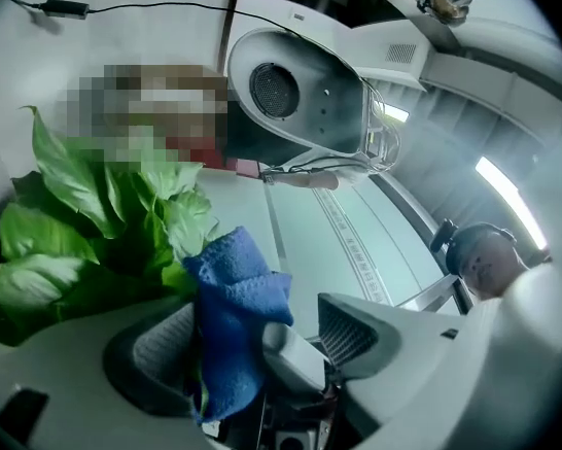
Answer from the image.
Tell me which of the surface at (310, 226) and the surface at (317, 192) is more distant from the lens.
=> The surface at (317, 192).
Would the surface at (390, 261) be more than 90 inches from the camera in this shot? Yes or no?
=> No.
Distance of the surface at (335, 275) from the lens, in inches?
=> 33.9 inches.
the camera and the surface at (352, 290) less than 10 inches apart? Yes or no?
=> No.
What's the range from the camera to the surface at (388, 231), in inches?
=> 54.2 inches.
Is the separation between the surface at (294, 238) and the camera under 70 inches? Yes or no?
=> Yes.
